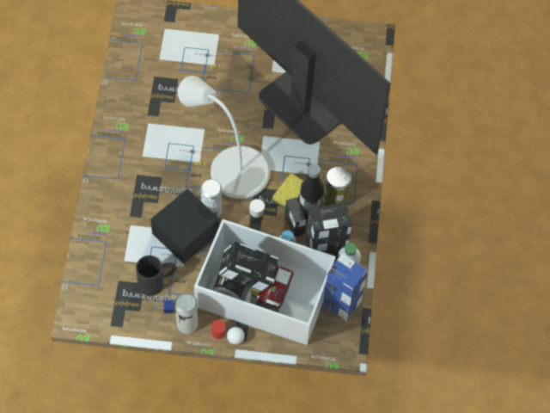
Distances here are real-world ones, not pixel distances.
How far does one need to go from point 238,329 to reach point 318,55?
730 mm

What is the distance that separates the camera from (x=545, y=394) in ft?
14.537

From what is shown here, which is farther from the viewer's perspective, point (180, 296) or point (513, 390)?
point (513, 390)

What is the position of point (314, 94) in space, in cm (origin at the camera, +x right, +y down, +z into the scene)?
(10.4, -29.9, 393.5)

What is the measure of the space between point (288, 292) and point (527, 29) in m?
1.759

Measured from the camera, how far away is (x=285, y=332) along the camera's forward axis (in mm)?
3673

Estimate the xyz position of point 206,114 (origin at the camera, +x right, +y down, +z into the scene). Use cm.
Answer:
(-18.6, -24.9, 400.6)

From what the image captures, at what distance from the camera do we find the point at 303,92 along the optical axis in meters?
3.913

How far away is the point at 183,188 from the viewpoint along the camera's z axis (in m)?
3.895

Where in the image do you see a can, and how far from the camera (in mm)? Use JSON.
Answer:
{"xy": [337, 186], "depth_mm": 3773}

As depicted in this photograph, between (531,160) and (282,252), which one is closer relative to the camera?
(282,252)

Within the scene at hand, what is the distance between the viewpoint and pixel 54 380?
440.2 cm

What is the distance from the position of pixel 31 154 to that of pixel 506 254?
5.107 feet

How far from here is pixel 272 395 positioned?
14.442ft

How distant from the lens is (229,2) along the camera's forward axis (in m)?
5.083

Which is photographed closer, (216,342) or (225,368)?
(216,342)

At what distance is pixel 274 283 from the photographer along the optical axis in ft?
11.990

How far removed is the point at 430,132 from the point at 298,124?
0.976 metres
